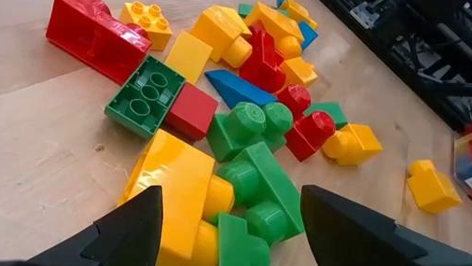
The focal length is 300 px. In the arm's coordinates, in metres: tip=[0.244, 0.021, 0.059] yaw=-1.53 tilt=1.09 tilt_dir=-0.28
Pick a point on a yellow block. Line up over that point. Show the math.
Yellow block: pixel (175, 198)
Going straight down, the gripper lands at: (175, 240)
Gap right in the image ≈ -0.001 m
Gap up in the image ≈ 0.021 m
Image right, in the arm's axes = (cos(yaw), sin(yaw)) = (cos(-1.53), sin(-1.53)) = (0.041, -0.999)
Image up, in the arm's axes = (-sin(yaw), cos(yaw)) = (0.999, 0.041)
Move = gap right × image right + gap up × image up = -0.001 × (0.041, -0.999) + 0.021 × (0.999, 0.041) = (0.021, 0.002) m
New position = tip + move = (0.244, 0.021) + (0.021, 0.002) = (0.265, 0.023) m
Length of the move = √(0.021² + 0.002²) = 0.021 m
Lined up to begin with (within 0.02 m)? 0.021 ≥ 0.02, so no
